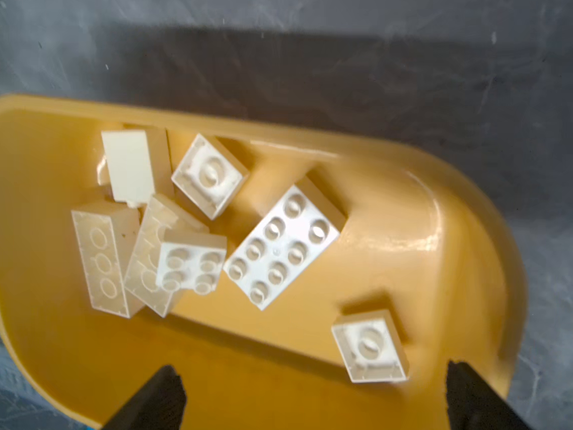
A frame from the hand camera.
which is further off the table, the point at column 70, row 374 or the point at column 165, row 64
the point at column 70, row 374
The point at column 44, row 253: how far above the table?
45 mm
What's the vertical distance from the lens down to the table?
163 mm
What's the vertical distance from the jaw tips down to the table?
91 mm
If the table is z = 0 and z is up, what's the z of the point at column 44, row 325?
56 mm
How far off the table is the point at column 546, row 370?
0 mm
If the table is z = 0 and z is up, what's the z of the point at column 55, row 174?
34 mm
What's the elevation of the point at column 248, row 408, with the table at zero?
34 mm
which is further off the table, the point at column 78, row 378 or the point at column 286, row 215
the point at column 78, row 378
